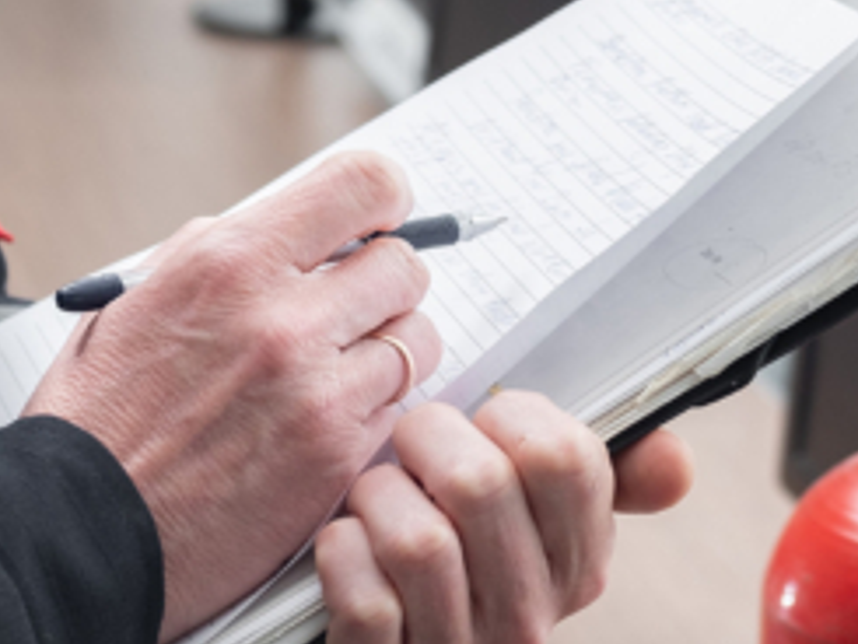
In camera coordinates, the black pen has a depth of 0.814 meters.
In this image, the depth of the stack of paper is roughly 0.802 meters.
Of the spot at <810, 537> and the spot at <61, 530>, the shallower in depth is the spot at <61, 530>.
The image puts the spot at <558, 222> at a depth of 0.826 meters.
